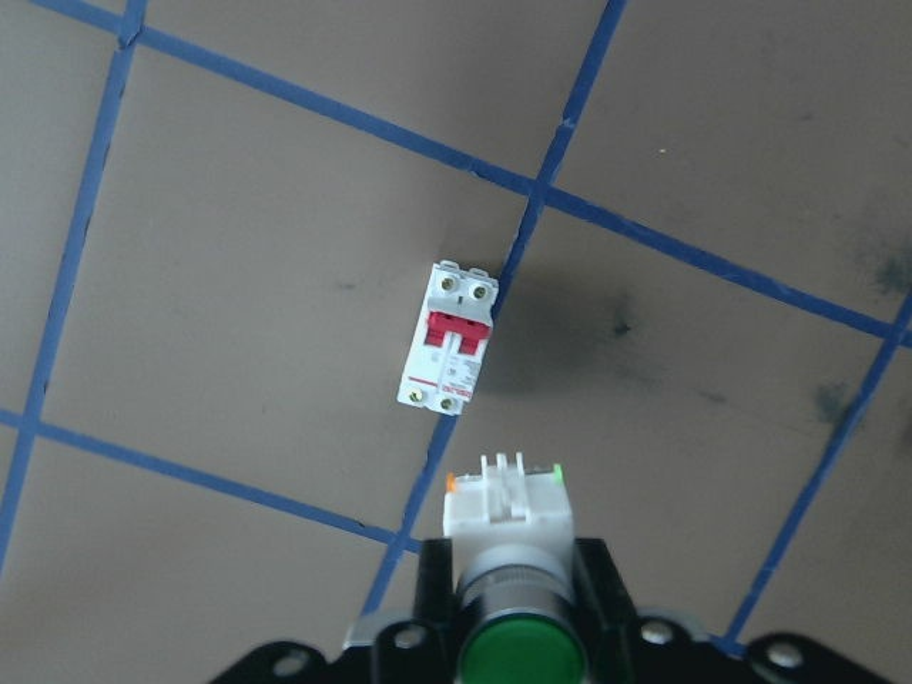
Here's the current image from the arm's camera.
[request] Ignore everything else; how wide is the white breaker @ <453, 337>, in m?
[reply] Around 0.039 m
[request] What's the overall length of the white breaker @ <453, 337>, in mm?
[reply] Around 80 mm
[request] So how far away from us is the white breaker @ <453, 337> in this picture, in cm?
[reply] Around 35.5 cm
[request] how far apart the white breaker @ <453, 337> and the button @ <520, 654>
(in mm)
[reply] Around 235 mm
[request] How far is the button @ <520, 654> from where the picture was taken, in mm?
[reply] Around 129 mm
